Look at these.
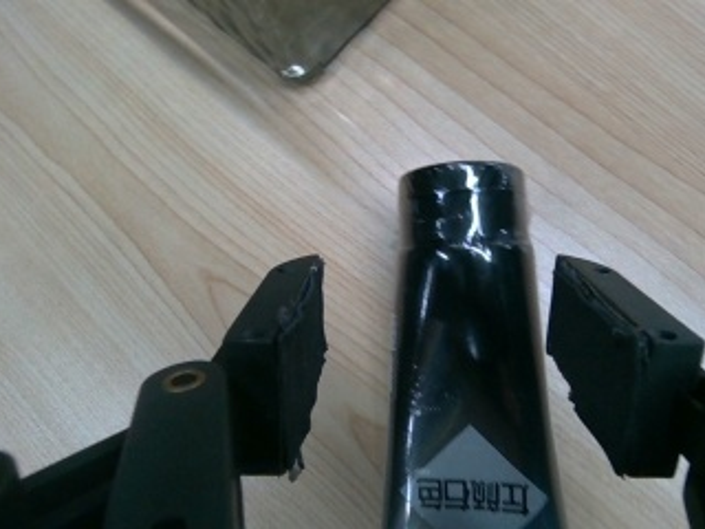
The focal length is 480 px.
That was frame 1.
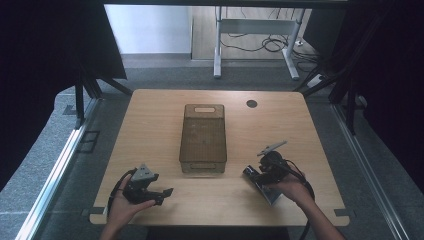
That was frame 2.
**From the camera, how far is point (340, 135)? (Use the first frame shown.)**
17.9cm

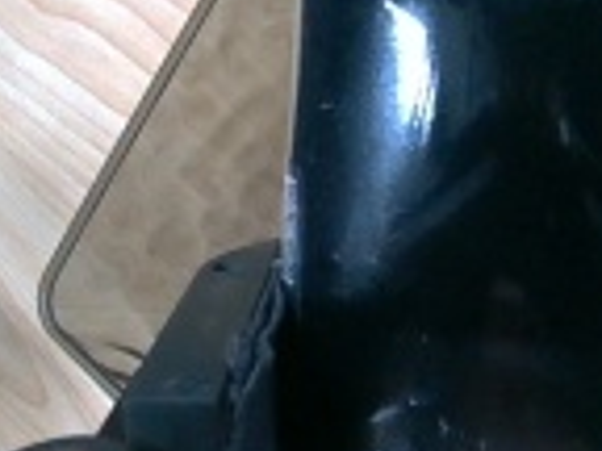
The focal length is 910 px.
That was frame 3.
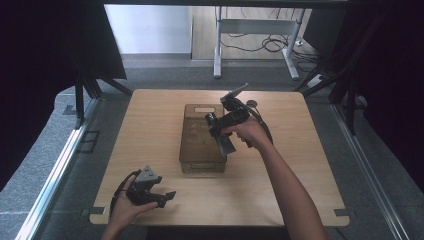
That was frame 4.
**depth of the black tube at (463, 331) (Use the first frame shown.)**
11.8cm

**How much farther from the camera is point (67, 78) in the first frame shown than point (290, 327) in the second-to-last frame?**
12.1cm

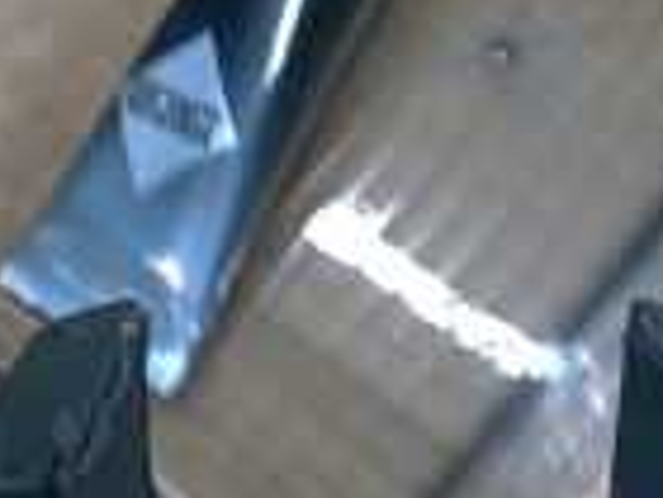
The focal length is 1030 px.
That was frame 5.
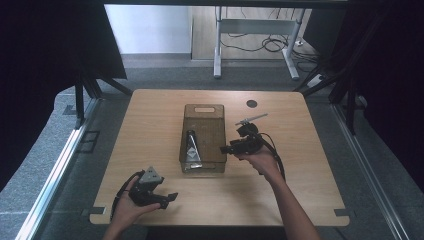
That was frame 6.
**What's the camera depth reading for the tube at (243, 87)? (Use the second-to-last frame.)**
23.0cm

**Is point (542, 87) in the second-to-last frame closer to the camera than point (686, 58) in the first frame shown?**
No

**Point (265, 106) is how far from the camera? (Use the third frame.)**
24.3cm

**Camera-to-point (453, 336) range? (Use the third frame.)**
7.8cm

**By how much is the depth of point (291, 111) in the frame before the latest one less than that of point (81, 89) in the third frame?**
10.5cm

